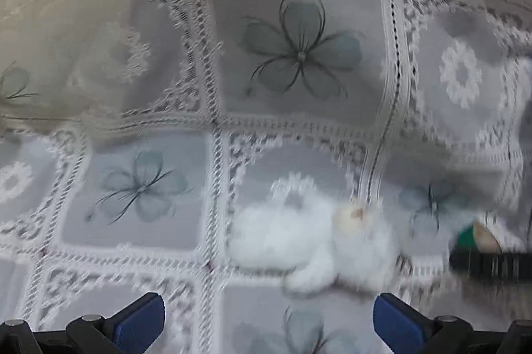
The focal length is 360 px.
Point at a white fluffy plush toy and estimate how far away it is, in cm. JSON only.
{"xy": [324, 240], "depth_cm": 22.7}
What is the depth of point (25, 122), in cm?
25.9
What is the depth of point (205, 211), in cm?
26.1
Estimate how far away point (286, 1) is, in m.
0.17
